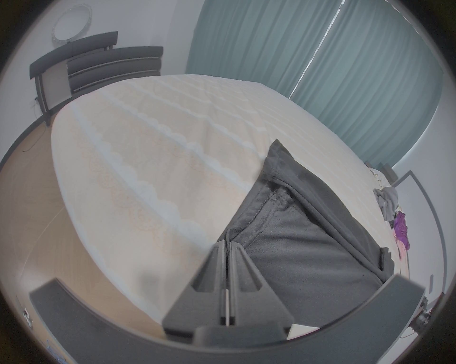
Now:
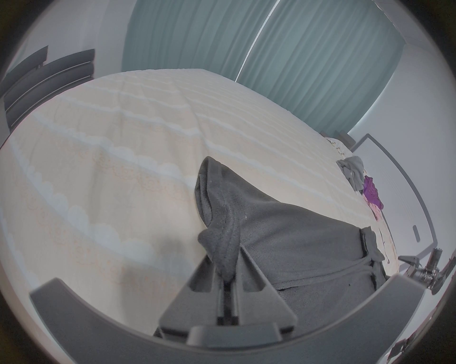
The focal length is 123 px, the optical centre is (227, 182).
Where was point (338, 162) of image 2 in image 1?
[375, 190]
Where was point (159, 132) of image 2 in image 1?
[241, 124]
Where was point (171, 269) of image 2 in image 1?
[248, 190]
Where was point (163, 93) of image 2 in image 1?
[237, 100]
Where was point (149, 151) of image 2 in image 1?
[237, 132]
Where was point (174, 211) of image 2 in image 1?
[252, 165]
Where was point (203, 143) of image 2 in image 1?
[268, 138]
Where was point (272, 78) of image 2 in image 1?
[323, 101]
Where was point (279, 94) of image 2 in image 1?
[329, 117]
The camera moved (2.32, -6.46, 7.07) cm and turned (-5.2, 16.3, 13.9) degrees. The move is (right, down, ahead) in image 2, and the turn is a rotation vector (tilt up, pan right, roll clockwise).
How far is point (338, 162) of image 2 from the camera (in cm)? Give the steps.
Match in image 1: (375, 190)
Lens distortion: too large to triangulate
Depth by eye ≈ 53.2 cm
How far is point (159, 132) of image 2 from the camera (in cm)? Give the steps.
Match in image 1: (241, 124)
Lens distortion: too large to triangulate
Depth by eye ≈ 14.3 cm
